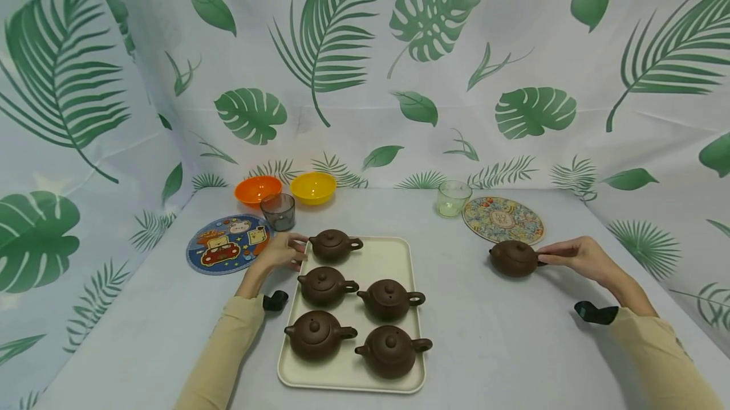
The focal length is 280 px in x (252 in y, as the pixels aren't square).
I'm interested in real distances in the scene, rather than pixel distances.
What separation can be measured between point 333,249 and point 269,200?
8.19 inches

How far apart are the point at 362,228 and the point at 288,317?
0.259 m

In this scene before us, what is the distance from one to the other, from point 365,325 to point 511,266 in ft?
0.961

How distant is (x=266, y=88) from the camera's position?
1.802ft

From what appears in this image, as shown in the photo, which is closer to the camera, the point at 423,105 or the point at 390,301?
the point at 390,301

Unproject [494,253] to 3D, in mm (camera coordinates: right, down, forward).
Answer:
(262, 100, 513)

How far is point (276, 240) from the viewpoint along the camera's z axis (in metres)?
0.507

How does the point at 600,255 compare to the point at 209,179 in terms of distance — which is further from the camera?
the point at 209,179

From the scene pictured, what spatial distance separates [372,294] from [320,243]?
0.511ft

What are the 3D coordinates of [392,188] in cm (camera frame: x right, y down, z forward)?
(10.6, -5.2, 74.9)

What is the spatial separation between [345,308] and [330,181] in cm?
33.8

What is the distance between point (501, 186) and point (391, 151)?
32.6 centimetres

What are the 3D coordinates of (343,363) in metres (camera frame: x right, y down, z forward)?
(-0.016, 0.263, 0.412)

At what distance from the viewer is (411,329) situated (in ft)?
1.462

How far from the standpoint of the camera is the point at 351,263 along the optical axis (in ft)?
1.823

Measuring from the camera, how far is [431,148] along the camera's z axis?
0.637m

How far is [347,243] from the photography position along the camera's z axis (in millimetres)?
542

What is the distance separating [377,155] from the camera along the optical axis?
65.8 cm

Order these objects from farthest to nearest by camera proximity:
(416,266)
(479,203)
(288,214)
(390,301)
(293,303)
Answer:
(479,203) → (288,214) → (416,266) → (293,303) → (390,301)

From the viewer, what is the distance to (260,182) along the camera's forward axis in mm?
692

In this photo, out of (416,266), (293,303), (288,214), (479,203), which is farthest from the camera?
(479,203)

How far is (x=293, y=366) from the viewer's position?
1.336ft
